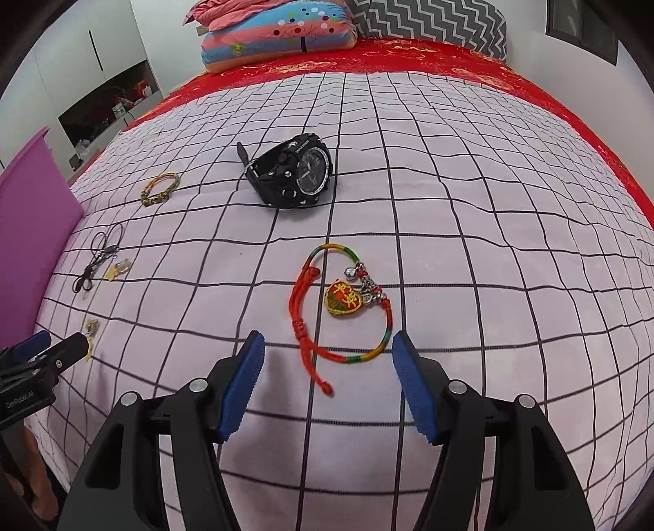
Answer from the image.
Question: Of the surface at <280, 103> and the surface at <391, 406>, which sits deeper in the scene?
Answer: My answer is the surface at <280, 103>.

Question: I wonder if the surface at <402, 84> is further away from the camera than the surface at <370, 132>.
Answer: Yes

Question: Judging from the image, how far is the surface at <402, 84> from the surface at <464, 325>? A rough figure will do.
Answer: Best guess: 0.48 metres.

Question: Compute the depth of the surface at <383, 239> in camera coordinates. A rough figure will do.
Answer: 0.16 metres from the camera.

